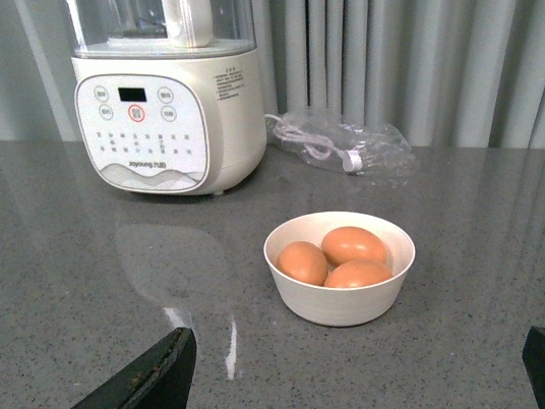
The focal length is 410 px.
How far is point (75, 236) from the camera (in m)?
0.436
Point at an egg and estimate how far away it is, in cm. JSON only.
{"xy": [301, 258], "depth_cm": 31.5}
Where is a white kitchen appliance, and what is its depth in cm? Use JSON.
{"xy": [170, 110], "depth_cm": 43.0}
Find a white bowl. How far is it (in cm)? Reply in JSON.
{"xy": [319, 304], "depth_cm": 28.7}
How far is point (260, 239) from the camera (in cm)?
42.7
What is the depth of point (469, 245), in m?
0.415
